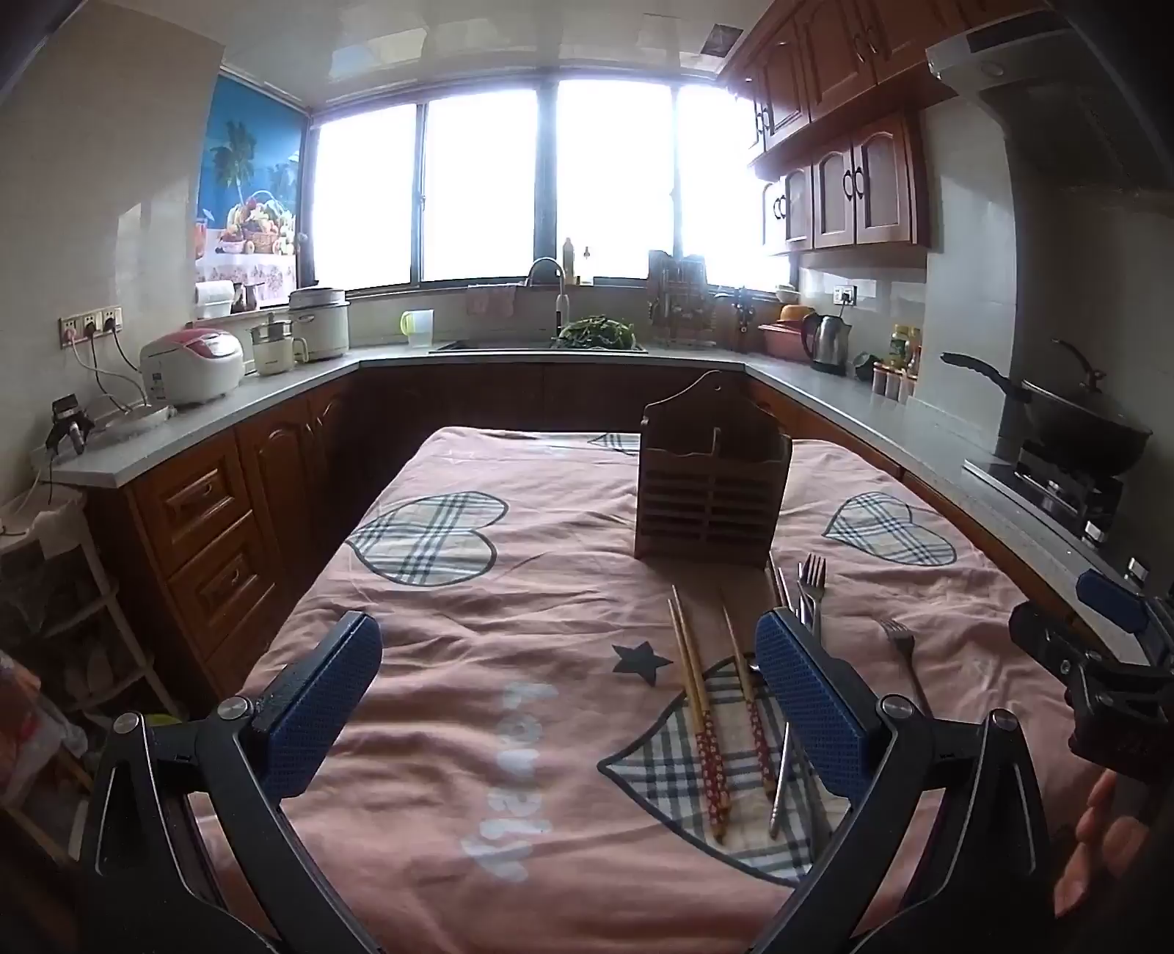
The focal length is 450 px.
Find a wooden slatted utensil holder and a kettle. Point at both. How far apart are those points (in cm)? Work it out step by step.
Wooden slatted utensil holder: at (715, 459), depth: about 40.0 cm
Kettle: at (825, 332), depth: about 144.6 cm
Difference across the image: about 100.7 cm
Depth difference = 144.6 - 40.0 = 104.6 cm
Total distance = sqrt(difference across the image^2 + depth difference^2) = sqrt(100.7^2 + 104.6^2) = 145.2 cm
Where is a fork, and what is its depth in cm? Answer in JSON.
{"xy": [899, 634], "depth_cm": 29.9}
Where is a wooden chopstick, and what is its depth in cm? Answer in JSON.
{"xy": [739, 660], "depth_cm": 31.0}
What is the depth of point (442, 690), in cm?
28.2
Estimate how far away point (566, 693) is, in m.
0.29
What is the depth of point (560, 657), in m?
0.32
